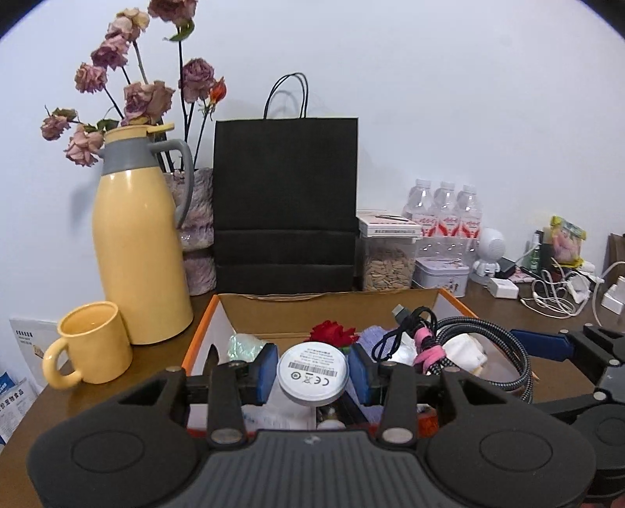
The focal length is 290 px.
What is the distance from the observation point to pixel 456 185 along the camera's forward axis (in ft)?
1.950

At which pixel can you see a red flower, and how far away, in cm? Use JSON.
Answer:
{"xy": [332, 332], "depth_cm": 31.4}

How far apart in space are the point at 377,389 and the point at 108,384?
1.157ft

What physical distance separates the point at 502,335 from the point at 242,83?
61.7 cm

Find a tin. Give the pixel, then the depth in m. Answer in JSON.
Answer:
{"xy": [440, 276], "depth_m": 0.525}

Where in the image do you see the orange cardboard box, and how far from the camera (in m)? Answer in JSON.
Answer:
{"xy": [203, 336], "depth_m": 0.293}

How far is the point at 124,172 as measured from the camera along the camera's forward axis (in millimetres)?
307

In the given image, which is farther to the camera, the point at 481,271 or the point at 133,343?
the point at 481,271

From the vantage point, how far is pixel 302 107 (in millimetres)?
494

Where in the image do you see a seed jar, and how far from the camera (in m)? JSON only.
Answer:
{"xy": [387, 262], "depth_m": 0.524}

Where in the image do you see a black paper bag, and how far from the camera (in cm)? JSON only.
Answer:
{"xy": [285, 211], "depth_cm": 49.1}

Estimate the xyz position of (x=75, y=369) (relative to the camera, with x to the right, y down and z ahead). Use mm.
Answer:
(-314, 116, 273)

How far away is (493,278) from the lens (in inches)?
22.66

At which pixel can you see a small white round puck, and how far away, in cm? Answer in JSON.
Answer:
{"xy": [313, 374], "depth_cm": 14.2}

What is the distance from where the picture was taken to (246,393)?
9.9 centimetres

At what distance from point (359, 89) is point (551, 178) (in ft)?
1.991

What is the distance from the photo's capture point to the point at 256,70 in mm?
477

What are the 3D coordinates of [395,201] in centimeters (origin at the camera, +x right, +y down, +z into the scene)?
(17.9, -17.7, 60.4)

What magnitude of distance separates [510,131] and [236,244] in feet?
2.360

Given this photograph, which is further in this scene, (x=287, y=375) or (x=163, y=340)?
(x=163, y=340)

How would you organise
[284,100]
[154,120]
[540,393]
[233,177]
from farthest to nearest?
[284,100], [233,177], [154,120], [540,393]

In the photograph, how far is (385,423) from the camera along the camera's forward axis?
0.066 metres

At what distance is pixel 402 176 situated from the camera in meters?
0.583
